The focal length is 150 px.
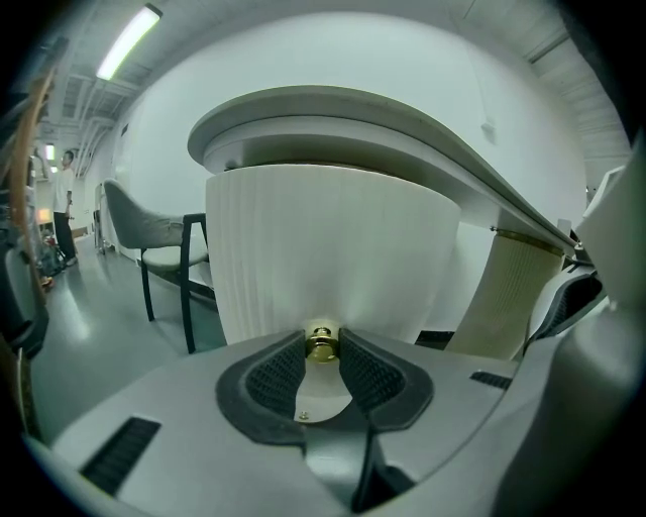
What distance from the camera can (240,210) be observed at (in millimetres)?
99

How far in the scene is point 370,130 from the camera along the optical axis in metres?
0.096

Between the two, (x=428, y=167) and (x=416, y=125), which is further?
(x=428, y=167)

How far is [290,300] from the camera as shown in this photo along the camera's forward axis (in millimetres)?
106

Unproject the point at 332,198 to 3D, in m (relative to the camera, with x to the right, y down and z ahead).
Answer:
(0.006, -0.034, 0.088)

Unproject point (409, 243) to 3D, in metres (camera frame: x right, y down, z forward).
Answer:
(0.062, -0.008, 0.100)

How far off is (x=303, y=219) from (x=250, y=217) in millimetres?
38

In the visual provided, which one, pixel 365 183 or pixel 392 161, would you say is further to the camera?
pixel 392 161

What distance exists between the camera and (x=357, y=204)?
8.9cm

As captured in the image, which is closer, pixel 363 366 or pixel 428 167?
pixel 363 366

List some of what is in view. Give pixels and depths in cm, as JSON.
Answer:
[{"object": "drawer", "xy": [333, 252], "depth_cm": 9.7}]

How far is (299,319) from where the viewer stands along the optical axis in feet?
0.353

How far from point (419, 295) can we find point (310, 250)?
0.095 m

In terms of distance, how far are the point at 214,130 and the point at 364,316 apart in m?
0.218

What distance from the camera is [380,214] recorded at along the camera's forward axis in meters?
0.093

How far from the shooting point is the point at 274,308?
0.109m

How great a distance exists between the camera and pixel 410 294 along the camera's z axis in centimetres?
10.9
